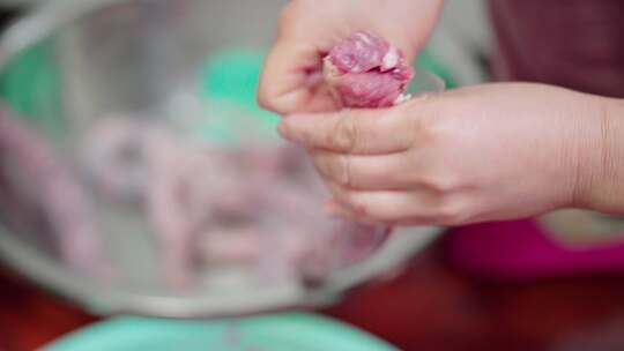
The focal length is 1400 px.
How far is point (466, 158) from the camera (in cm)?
75.6
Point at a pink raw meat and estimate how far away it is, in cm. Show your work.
Location: (366, 72)
Opposite edges: (325, 59), (407, 84)
Apparent size = sqrt((407 - 325)^2 + (84 - 59)^2) = 86 px
Actual size: about 4.6 cm
Depth = focal length * actual size / apparent size = 1400 * 4.6 / 86 = 74.9 cm
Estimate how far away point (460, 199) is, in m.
0.78
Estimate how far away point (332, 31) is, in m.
0.80
